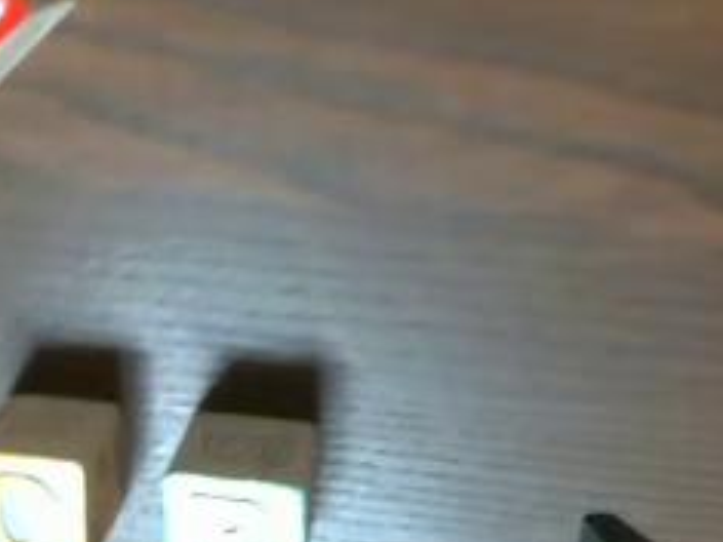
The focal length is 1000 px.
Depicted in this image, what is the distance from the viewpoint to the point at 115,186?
0.724ft

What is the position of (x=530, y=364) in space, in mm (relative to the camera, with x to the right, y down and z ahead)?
(37, 21, 228)

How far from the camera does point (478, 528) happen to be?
0.793ft

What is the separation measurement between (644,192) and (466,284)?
42 mm

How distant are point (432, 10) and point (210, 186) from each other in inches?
2.38

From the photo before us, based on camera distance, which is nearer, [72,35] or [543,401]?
[72,35]

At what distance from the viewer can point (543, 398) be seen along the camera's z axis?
0.23 metres

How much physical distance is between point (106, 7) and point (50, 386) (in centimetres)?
9.1

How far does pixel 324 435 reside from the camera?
0.777 ft

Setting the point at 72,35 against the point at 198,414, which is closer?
the point at 72,35

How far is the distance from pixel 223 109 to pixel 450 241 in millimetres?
57

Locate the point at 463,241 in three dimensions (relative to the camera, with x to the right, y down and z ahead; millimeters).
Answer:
(21, -6, 221)

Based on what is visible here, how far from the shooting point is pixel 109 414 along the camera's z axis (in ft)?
0.76

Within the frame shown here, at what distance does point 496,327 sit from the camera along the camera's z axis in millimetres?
226

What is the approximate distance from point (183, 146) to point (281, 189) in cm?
2.4

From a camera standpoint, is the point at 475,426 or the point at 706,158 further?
the point at 475,426

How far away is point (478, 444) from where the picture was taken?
0.772 ft

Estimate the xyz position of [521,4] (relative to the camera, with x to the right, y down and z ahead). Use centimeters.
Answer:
(3.2, -5.4, 20.5)

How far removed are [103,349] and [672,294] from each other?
0.422 ft

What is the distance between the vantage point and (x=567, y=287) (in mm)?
223

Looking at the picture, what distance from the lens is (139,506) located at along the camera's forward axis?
0.25m
